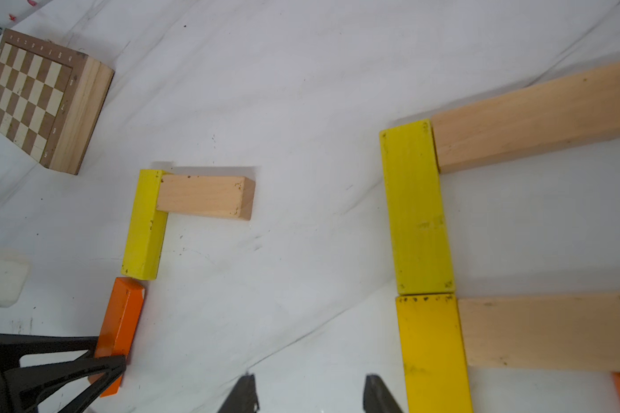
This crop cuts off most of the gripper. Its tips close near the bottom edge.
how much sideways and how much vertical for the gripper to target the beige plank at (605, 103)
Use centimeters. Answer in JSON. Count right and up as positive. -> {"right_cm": 13.4, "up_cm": 7.5}
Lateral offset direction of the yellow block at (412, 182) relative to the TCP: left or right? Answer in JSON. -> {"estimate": "right"}
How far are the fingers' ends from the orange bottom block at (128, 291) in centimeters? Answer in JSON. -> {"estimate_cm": 21.2}
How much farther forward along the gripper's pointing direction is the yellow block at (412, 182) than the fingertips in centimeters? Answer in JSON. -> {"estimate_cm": 9.5}
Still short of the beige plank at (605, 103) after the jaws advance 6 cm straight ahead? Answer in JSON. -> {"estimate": true}
